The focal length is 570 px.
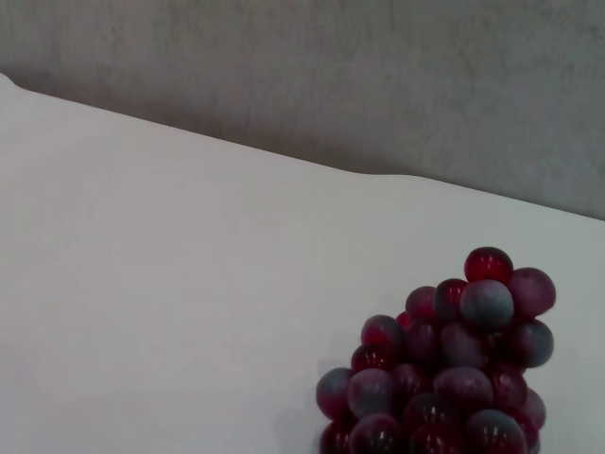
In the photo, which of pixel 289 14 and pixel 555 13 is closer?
pixel 555 13

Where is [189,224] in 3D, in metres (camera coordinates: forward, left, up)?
(0.406, 0.085, 0.003)

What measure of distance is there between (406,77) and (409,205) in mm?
100

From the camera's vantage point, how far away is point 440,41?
1.385ft

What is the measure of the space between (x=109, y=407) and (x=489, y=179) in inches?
13.39

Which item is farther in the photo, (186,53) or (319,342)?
(186,53)

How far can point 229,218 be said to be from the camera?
417 millimetres

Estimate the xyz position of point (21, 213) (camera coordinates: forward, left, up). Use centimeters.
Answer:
(39.8, 19.8, 1.0)

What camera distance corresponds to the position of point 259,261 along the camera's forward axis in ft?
1.246

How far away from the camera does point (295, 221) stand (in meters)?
0.420

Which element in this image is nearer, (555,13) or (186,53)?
(555,13)

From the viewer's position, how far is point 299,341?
1.056 feet

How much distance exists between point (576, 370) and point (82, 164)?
38.0 cm

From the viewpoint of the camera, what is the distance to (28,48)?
0.563 m

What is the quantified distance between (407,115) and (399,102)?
0.013 m

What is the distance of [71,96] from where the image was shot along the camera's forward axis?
58.2 centimetres

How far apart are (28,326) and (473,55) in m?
0.341

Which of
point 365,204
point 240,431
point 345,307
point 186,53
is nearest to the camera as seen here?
point 240,431

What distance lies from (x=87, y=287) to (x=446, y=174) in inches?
11.72

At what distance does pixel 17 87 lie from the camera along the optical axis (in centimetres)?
55.8

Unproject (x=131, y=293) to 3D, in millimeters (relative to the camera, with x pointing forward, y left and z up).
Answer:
(341, 105, -39)

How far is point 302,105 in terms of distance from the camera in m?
0.494

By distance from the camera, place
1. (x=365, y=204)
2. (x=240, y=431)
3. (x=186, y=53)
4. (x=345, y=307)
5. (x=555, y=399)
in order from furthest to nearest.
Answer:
(x=186, y=53)
(x=365, y=204)
(x=345, y=307)
(x=555, y=399)
(x=240, y=431)
